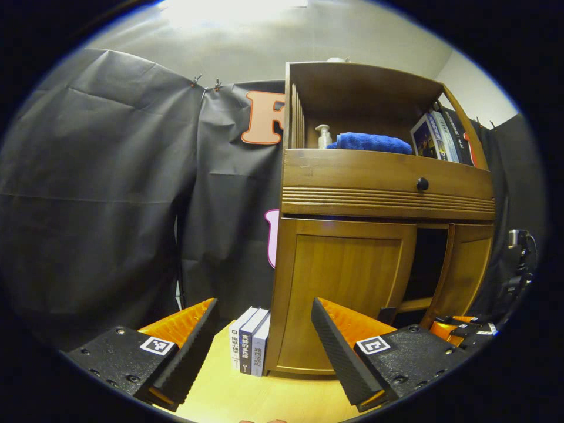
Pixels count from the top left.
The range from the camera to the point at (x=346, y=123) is 27.5 inches.
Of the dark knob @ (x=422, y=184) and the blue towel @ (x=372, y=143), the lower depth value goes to the dark knob.
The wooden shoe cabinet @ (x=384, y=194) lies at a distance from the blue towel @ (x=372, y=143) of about 5.3 inches.
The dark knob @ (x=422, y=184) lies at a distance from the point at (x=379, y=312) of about 11.6 inches.
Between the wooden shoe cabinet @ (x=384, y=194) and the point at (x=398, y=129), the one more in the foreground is the wooden shoe cabinet @ (x=384, y=194).
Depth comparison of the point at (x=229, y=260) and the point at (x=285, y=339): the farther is the point at (x=229, y=260).
